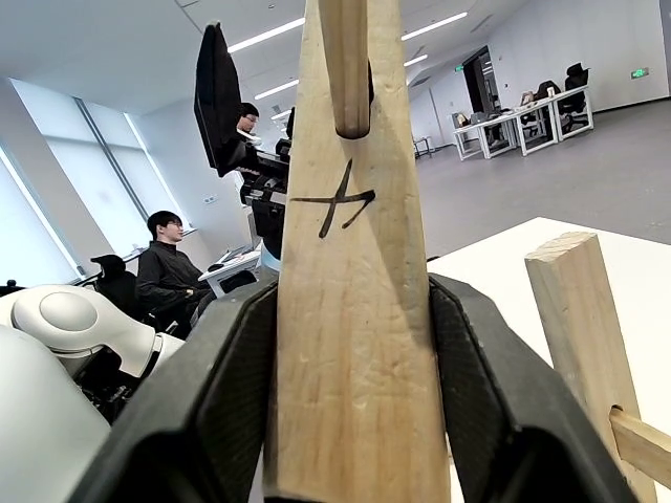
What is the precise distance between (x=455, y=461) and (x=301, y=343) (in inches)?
1.75

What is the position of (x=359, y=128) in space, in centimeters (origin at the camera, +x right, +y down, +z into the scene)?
(0.4, -4.4, 10.1)

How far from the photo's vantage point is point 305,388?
0.079m

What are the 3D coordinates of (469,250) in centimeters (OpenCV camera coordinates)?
(30.6, -4.0, 80.1)

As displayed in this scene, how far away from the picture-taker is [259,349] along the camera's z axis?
7.6 centimetres

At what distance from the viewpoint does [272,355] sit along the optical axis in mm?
84

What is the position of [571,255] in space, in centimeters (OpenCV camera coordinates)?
(11.8, -0.6, 16.8)

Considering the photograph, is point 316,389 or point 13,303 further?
point 13,303

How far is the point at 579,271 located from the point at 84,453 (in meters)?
0.382

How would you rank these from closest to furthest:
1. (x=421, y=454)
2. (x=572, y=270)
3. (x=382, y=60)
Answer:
(x=421, y=454), (x=382, y=60), (x=572, y=270)

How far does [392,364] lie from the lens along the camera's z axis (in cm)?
7.9

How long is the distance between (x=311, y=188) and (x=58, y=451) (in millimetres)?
308

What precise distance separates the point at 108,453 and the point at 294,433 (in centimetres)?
3.9

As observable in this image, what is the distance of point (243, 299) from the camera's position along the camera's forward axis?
77mm

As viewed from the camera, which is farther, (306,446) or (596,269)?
(596,269)

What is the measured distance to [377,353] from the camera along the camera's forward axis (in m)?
0.080

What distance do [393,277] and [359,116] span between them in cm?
5.1

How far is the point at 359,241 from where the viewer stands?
0.091 meters

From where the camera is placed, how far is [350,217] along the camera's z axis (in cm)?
9.4

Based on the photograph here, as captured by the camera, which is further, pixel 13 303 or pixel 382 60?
pixel 13 303

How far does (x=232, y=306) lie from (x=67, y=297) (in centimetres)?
32.6

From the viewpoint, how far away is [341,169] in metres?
0.100

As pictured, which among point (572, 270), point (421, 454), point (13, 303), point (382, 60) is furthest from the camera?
point (13, 303)
